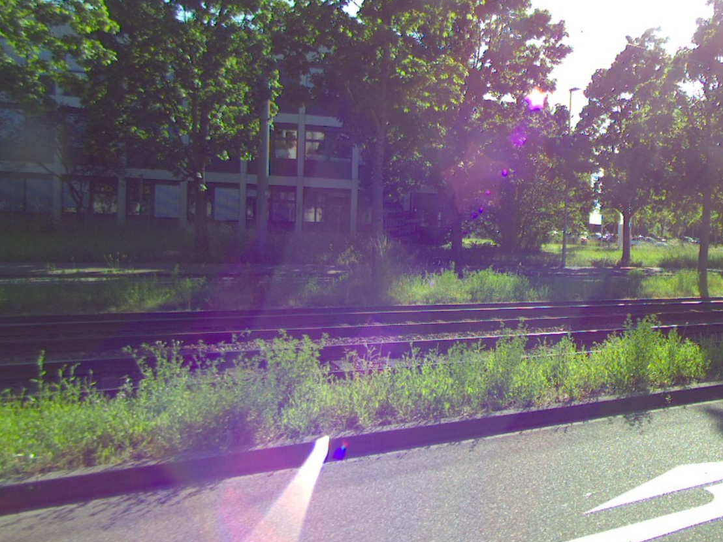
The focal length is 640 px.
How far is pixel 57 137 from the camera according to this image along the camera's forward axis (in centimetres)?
3616

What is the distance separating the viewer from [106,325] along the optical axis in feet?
35.2

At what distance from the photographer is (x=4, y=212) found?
35.4 meters

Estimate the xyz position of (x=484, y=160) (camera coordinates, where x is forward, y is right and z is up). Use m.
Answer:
(29.17, 5.72, 4.92)

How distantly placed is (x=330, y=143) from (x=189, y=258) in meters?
27.8

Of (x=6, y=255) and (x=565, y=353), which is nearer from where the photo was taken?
(x=565, y=353)

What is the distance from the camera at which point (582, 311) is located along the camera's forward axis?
1373 cm

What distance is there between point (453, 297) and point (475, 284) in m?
1.23

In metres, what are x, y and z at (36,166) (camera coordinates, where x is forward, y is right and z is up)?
(41.88, -19.36, 6.15)

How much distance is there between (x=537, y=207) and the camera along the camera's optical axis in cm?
4126

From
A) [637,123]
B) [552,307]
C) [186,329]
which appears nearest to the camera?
[186,329]

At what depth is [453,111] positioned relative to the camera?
27.1m

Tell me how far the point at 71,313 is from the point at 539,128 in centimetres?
2534

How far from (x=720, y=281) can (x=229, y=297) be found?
15.4 metres

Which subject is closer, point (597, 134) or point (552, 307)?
point (552, 307)

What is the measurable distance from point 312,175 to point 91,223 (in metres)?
13.9

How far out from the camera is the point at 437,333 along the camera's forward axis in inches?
411

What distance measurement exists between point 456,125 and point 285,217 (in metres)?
19.2

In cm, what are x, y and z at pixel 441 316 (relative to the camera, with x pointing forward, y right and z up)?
(1262, 161, -86)

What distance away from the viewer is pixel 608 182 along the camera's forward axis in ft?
109

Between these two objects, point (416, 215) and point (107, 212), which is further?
point (416, 215)

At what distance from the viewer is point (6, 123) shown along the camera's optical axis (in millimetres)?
36723

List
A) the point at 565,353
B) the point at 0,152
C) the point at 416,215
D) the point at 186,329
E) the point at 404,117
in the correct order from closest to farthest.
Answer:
the point at 565,353 < the point at 186,329 < the point at 404,117 < the point at 0,152 < the point at 416,215
